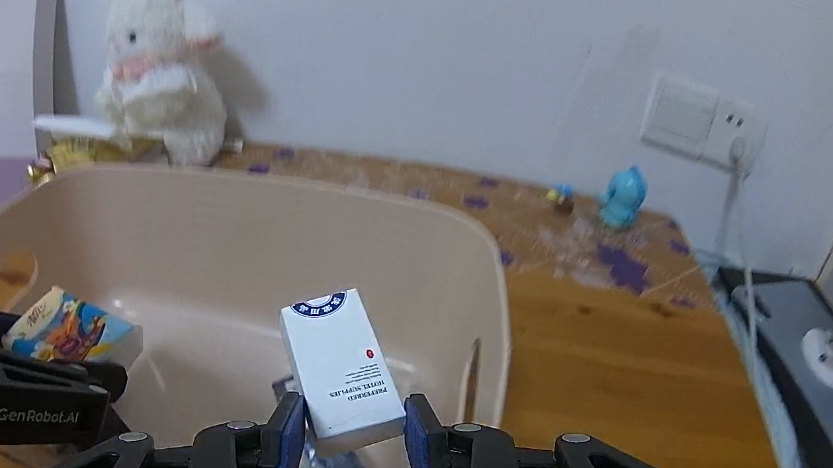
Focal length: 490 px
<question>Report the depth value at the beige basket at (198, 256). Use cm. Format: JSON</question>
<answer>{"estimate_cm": 32}</answer>
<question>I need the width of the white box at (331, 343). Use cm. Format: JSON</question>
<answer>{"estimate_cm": 3}</answer>
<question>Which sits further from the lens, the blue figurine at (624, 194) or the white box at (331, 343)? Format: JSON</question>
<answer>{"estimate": "blue figurine"}</answer>
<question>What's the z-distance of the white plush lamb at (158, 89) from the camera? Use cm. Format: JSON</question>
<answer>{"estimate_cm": 46}</answer>
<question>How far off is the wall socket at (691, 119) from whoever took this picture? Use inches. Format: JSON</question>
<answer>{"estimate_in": 18}</answer>
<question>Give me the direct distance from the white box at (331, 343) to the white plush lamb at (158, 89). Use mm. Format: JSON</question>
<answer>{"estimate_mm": 431}</answer>
